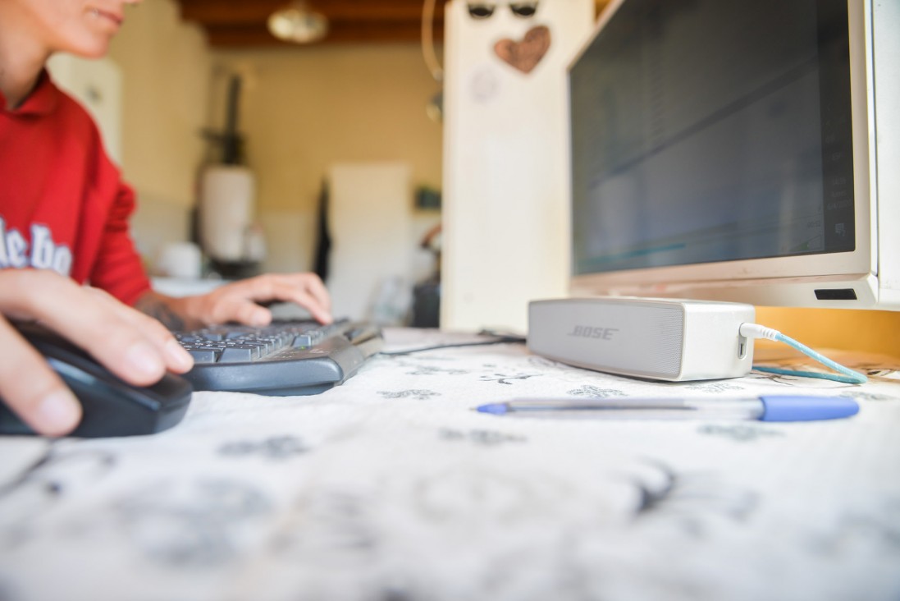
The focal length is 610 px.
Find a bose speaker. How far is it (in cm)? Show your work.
Position in the image: (645, 336)
Opposite edges: (529, 329), (752, 343)
Size in the image = √((752 − 529)² + (343 − 329)²) = 223 px
True size ≈ 11.9 cm
Depth = focal length × true size / size in the image = 610 × 11.9 / 223 = 32.6 cm
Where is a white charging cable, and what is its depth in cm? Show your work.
Position in the image: (806, 350)
Opposite edges: (740, 330), (864, 383)
Size in the image = √((864 − 740)² + (383 − 330)²) = 135 px
True size ≈ 6.9 cm
Depth = focal length × true size / size in the image = 610 × 6.9 / 135 = 31.2 cm
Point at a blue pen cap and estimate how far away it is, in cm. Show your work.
Position in the image: (806, 408)
Opposite edges: (763, 410), (859, 406)
Size in the image = √((859 − 763)² + (410 − 406)²) = 96 px
True size ≈ 3.7 cm
Depth = focal length × true size / size in the image = 610 × 3.7 / 96 = 23.5 cm
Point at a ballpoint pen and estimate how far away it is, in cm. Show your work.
Position in the image: (683, 409)
Opposite edges: (475, 409), (859, 406)
Size in the image = √((859 − 475)² + (409 − 406)²) = 384 px
True size ≈ 15.0 cm
Depth = focal length × true size / size in the image = 610 × 15.0 / 384 = 23.8 cm
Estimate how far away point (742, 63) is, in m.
0.381
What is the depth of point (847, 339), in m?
0.460
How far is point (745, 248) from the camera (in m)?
0.373
